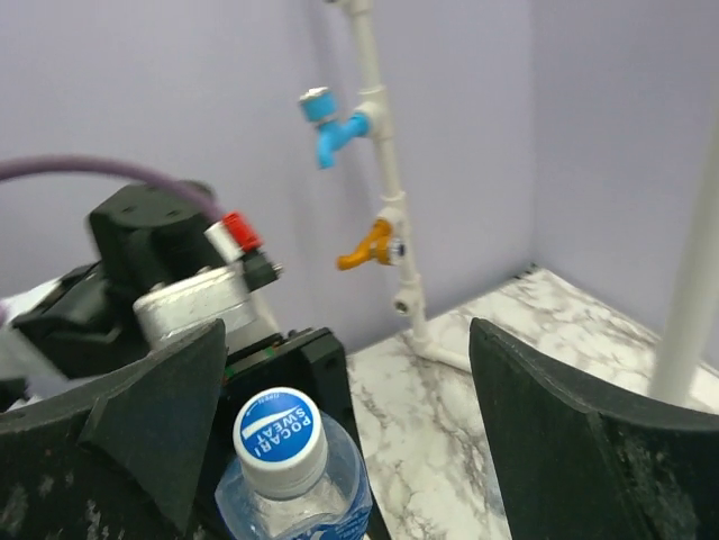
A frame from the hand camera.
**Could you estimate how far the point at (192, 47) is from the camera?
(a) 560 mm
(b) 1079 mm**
(a) 560 mm

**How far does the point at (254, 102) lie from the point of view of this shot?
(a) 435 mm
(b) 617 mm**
(b) 617 mm

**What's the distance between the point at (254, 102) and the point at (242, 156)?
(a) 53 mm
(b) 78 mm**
(b) 78 mm

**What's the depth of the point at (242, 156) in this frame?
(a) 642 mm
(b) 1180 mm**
(a) 642 mm

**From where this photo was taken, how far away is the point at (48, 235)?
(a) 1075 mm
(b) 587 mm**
(b) 587 mm

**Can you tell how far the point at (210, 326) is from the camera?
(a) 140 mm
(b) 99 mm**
(a) 140 mm

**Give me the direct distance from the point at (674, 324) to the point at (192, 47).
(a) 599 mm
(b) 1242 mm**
(a) 599 mm

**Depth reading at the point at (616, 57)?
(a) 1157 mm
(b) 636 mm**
(b) 636 mm

